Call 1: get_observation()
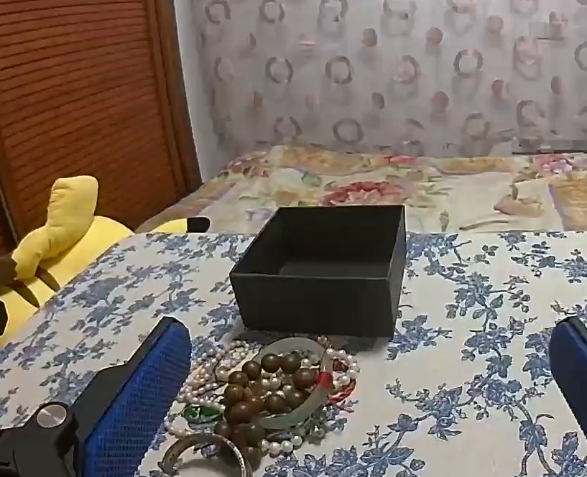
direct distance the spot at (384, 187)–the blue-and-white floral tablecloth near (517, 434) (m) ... 1.152
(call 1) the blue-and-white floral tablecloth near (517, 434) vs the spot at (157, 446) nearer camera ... blue-and-white floral tablecloth near (517, 434)
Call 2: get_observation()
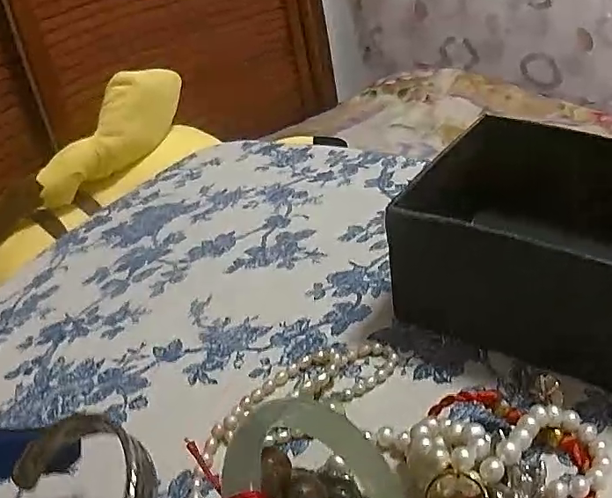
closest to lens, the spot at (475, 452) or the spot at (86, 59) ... spot at (475, 452)
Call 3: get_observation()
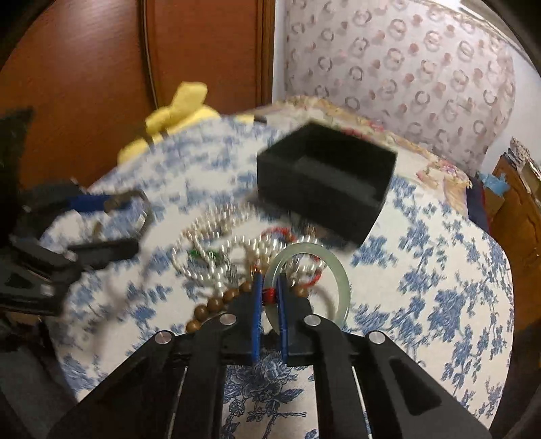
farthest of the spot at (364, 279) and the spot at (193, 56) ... spot at (193, 56)
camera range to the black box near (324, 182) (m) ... 0.172
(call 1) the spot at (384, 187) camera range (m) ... 1.334
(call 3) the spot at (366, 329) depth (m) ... 0.143
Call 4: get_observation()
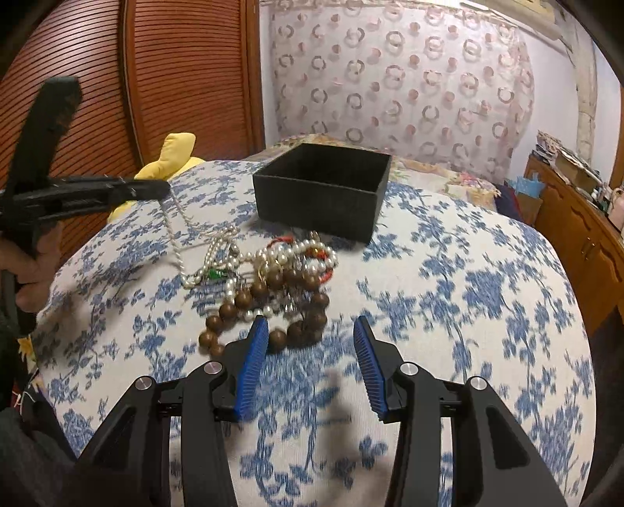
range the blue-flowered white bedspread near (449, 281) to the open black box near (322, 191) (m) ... 0.143
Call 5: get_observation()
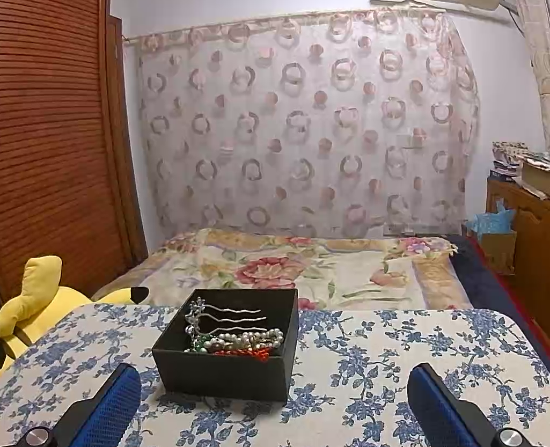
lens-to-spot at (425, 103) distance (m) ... 1.865
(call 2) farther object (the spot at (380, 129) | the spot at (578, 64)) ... spot at (578, 64)
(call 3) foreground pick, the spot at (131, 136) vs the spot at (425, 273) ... spot at (425, 273)
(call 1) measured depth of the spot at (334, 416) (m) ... 0.277
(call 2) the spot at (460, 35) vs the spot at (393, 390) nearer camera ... spot at (393, 390)
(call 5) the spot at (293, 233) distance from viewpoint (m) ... 2.265
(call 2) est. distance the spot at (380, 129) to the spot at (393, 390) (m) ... 0.998
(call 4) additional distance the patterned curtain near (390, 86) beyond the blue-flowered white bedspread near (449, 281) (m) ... 1.280
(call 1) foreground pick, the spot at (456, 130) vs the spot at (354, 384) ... spot at (354, 384)
